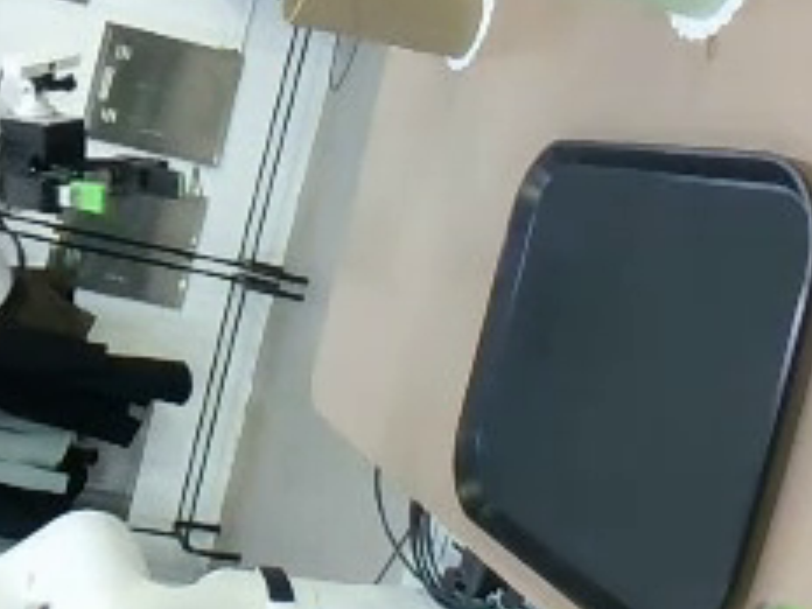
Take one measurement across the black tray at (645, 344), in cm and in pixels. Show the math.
Actual size ≈ 26.5 cm
Edge pixels: (581, 603), (692, 150)
Size in the image = √((692 - 581)² + (603 - 150)²) = 466 px
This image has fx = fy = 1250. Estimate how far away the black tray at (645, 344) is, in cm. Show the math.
Depth = focal length × actual size / size in the image = 1250 × 26.5 / 466 = 71.1 cm
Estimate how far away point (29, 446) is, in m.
4.328
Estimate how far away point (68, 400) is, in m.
4.359
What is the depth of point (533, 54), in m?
0.930
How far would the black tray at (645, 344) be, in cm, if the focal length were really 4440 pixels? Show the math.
Depth = focal length × actual size / size in the image = 4440 × 26.5 / 466 = 252.5 cm
